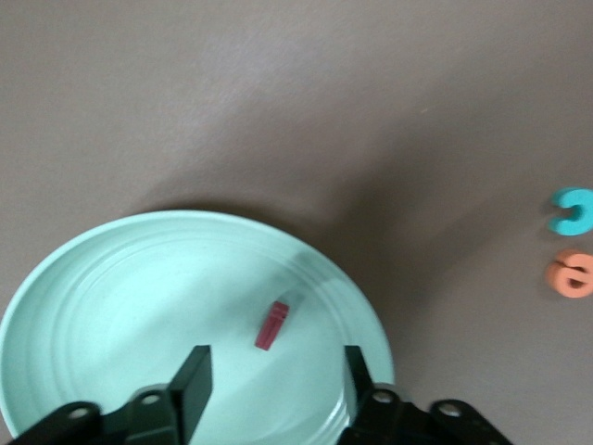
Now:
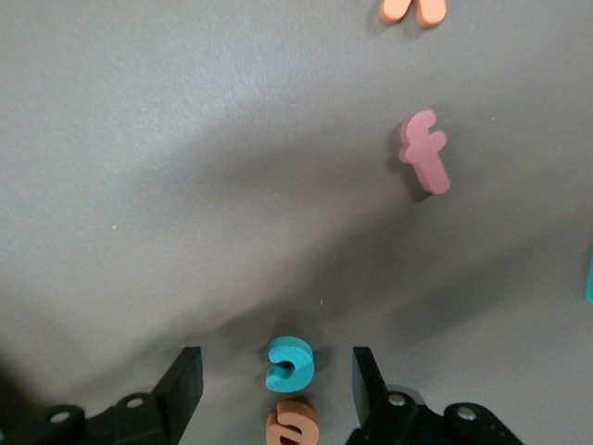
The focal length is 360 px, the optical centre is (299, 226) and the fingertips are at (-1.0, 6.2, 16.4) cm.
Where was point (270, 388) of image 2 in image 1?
[559, 233]
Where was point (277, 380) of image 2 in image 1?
[567, 224]
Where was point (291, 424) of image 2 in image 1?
[578, 265]
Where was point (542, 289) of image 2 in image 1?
out of view
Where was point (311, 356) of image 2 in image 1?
out of view
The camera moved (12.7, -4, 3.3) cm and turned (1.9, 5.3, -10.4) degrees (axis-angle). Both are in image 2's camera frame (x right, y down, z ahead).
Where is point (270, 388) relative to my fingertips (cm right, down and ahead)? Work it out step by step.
Same point in image 1: (559, 233)
Lens distortion: small
Without the rotation = (559, 233) rotated by (-1.9, -5.3, 10.4) degrees = (506, 285)
Parallax in x = 506 − 270 = 236 px
Pixels from centre = 506 − 299 = 207 px
Depth = (focal length × move right − pixels from centre × move ahead) / parallax = (360 × 12.7 − 207 × 3.3) / 236 = (4572 − 683.1) / 236 = 3888.9 / 236 = 16.5 cm
Right of the camera = (x − centre x) × depth / focal length = (270 − 299) × 16.5 / 360 = -1.3 cm
Down from the camera = (y − centre y) × depth / focal length = (388 − 226) × 16.5 / 360 = 7.4 cm
From the fingertips = (right, down, depth) − fingertips = (-1.3, 7.4, 16.5) − (-1.0, 6.2, 16.4) = (-0.3, 1.2, 0.1) cm
Between the fingers? maybe
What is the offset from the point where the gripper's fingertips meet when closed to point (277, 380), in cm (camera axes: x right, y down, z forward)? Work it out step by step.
Same point in image 1: (567, 224)
Lens distortion: small
Without the rotation = (567, 224) rotated by (-1.9, -5.3, 10.4) degrees = (514, 278)
Parallax in x = 514 − 277 = 237 px
Pixels from centre = 514 − 299 = 215 px
Depth = (focal length × move right − pixels from centre × move ahead) / parallax = (360 × 12.7 − 215 × 3.3) / 237 = (4572 − 709.5) / 237 = 3862.5 / 237 = 16.3 cm
Right of the camera = (x − centre x) × depth / focal length = (277 − 299) × 16.3 / 360 = -1.0 cm
Down from the camera = (y − centre y) × depth / focal length = (380 − 226) × 16.3 / 360 = 7.0 cm
From the fingertips = (right, down, depth) − fingertips = (-1.0, 7.0, 16.3) − (-1.0, 6.2, 16.4) = (0.0, 0.8, -0.1) cm
Between the fingers? yes
